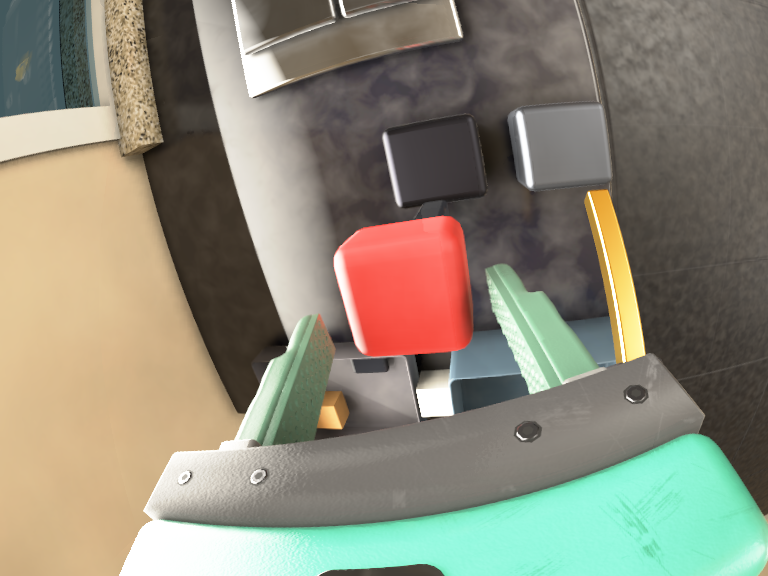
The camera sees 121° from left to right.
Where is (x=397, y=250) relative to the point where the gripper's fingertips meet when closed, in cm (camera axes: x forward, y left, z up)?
(-1.9, 0.5, 2.3)

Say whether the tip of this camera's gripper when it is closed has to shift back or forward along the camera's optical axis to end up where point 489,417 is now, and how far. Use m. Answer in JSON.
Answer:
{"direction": "back", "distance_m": 0.093}

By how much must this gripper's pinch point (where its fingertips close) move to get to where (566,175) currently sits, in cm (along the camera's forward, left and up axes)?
(17.2, -17.6, 12.4)

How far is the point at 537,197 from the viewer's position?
41.3cm

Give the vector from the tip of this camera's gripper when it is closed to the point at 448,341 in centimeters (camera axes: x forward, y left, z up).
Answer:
(-1.0, -1.6, -1.2)

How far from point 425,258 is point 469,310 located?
1.15 inches

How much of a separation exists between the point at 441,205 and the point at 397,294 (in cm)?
15.2

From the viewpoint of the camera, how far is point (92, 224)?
1.344 feet

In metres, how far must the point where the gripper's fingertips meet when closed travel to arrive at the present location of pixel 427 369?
0.41

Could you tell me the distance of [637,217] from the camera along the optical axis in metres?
1.16

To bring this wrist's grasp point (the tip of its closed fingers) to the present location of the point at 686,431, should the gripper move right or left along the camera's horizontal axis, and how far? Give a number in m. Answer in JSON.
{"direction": "right", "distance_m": 0.039}

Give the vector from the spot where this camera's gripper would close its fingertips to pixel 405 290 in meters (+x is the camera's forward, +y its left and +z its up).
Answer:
(-0.015, 0.001, 0.009)

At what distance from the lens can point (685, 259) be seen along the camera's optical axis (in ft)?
3.81

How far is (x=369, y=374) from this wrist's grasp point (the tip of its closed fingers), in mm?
436

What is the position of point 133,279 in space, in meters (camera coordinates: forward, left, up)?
(0.485, 0.400, 0.014)

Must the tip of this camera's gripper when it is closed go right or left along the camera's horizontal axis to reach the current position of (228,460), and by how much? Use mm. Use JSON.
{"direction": "left", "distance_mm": 43}

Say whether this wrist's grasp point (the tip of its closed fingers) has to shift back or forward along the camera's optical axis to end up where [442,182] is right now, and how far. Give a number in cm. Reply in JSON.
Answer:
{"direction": "forward", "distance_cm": 20.5}

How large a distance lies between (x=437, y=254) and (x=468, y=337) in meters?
0.04

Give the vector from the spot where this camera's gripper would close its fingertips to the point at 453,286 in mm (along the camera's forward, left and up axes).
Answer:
(-19, -16, 10)

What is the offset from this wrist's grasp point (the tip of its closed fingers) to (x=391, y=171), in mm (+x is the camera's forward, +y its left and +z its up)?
(213, 2, 131)
